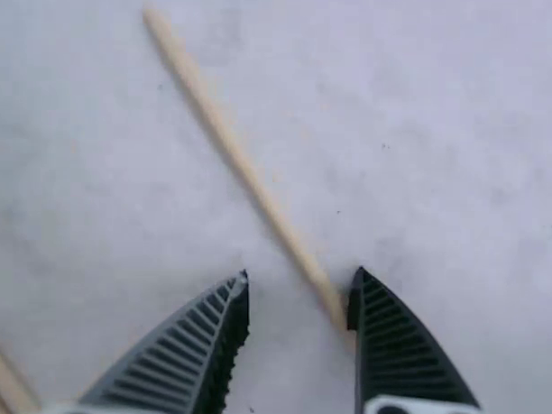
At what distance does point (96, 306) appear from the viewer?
0.476ft

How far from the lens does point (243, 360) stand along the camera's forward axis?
14.9cm

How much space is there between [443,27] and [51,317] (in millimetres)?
161

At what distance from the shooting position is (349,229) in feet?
0.448

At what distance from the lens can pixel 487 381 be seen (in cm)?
14.8

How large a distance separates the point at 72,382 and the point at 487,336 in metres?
0.152

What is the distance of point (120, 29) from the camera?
12.1cm

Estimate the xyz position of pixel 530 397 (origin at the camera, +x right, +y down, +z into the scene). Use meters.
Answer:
(0.092, 0.069, 0.150)

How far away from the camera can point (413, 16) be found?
0.391ft

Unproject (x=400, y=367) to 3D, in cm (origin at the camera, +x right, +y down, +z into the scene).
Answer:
(2.7, 3.5, 9.1)

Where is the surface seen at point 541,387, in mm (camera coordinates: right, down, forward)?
(95, 65, 149)

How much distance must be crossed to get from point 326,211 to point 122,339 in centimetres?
8.7

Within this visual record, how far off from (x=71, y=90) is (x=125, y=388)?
90 mm

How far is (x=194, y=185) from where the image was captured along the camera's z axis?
134 millimetres

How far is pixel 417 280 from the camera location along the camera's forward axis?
141 millimetres

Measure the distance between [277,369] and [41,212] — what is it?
0.323 feet

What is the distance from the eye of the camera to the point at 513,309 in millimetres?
143
